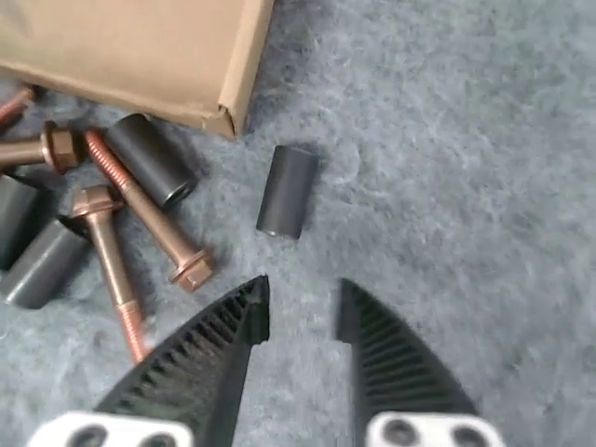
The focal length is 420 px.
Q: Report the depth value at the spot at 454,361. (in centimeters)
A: It's about 17.6 centimeters away.
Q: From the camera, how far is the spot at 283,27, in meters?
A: The depth is 0.177 meters.
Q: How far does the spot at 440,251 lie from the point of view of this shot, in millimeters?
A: I'd say 178 millimeters.
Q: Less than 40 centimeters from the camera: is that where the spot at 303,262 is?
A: yes
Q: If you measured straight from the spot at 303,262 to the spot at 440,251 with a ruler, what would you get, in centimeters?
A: 5.8 centimeters
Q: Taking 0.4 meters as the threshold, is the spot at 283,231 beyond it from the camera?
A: no
